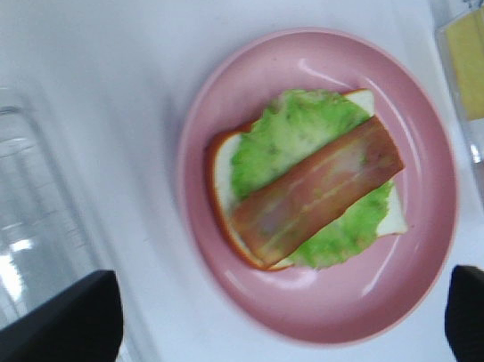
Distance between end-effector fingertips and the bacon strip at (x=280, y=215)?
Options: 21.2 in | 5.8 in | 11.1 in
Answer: 5.8 in
